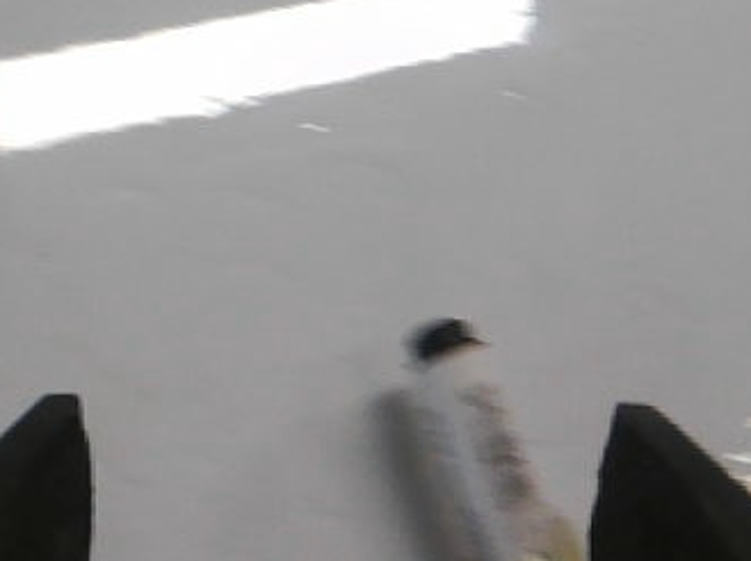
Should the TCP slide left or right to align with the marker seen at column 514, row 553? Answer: right
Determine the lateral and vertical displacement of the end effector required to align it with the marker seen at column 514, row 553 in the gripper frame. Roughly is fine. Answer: right 3 cm / down 7 cm
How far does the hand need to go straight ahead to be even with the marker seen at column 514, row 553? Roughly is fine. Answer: 8 cm
